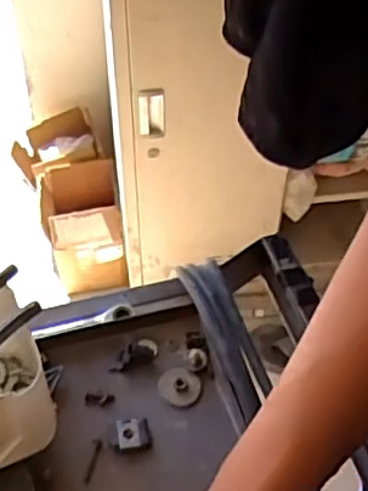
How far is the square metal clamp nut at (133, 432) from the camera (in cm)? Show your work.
Opposite edges: (116, 437), (151, 437)
Actual size ~ 2.4 cm
Size in pixels = 151 - 116 = 35 px
Focal length ~ 710 px
Depth = focal length * actual size / size in pixels = 710 * 2.4 / 35 = 48.7 cm
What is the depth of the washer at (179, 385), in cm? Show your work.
Opposite edges: (157, 388), (202, 388)
Actual size ~ 3.3 cm
Size in pixels = 202 - 157 = 45 px
Depth = focal length * actual size / size in pixels = 710 * 3.3 / 45 = 52.1 cm
